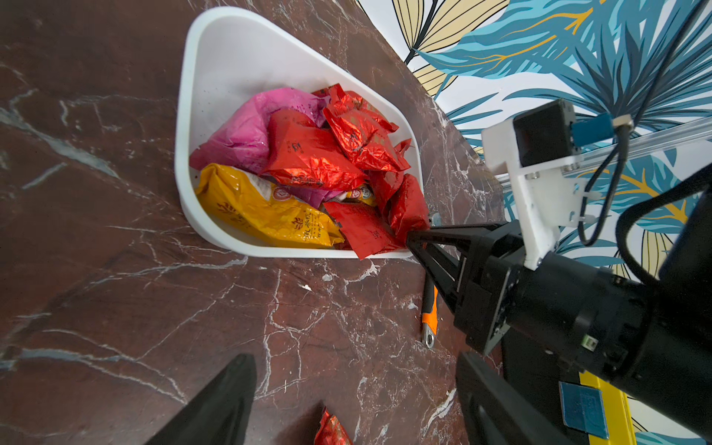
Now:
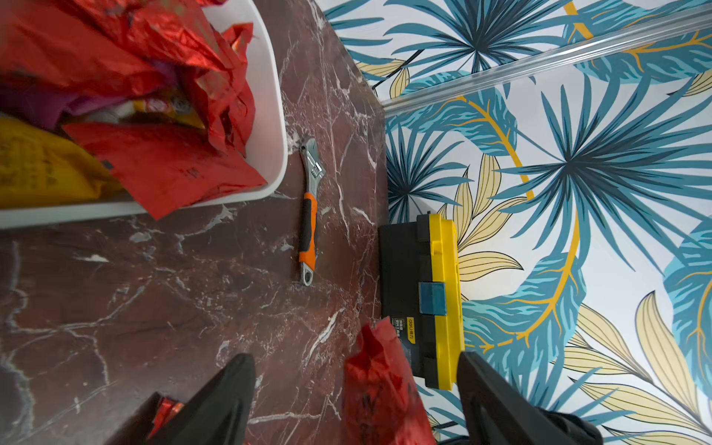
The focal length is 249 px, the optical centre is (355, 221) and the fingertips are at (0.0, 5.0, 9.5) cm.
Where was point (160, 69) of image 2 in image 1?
[366, 174]
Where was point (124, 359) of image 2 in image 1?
[309, 364]
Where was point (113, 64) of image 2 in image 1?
[350, 174]
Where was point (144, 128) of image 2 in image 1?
[353, 205]
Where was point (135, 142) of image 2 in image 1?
[350, 213]
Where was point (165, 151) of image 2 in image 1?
[362, 219]
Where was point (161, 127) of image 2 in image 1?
[359, 205]
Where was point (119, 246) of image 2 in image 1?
[317, 281]
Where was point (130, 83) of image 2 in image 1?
[353, 183]
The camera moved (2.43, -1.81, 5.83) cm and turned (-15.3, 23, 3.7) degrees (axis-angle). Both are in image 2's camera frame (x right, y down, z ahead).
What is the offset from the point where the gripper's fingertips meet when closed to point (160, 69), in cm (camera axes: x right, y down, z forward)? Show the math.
Same point in image 1: (366, 174)
Lens distortion: small
Corrected for the turn = (366, 174) rotated by (15.3, -23, -3.7) degrees = (251, 95)
Parallax in x = 251 - 160 = 91 px
Pixels from centre = 251 - 355 = -104 px
Depth = (focal length · move right - pixels from centre · move ahead) / parallax = (249 · 2.43 - (-104) · 5.83) / 91 = (605.07 - (-606.32)) / 91 = 1211.39 / 91 = 13.3 cm
Right of the camera ≈ -10.4 cm
Down from the camera ≈ -7.6 cm
From the fingertips = (right, down, depth) - fingertips = (-10.4, -7.6, 13.3) - (0.0, 5.0, 9.5) = (-10.4, -12.6, 3.8) cm
Between the fingers? no
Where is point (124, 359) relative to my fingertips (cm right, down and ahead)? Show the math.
Same point in image 1: (309, 364)
Lens distortion: small
Corrected for the turn = (309, 364) rotated by (15.3, -23, -3.7) degrees = (212, 306)
Parallax in x = 212 - 124 = 88 px
Pixels from centre = 212 - 355 = -143 px
Depth = (focal length · move right - pixels from centre · move ahead) / parallax = (249 · 2.43 - (-143) · 5.83) / 88 = (605.07 - (-833.69)) / 88 = 1438.76 / 88 = 16.3 cm
Right of the camera ≈ -15.2 cm
Down from the camera ≈ 8.4 cm
From the fingertips = (right, down, depth) - fingertips = (-15.2, 8.4, 16.3) - (0.0, 5.0, 9.5) = (-15.2, 3.4, 6.8) cm
Between the fingers? no
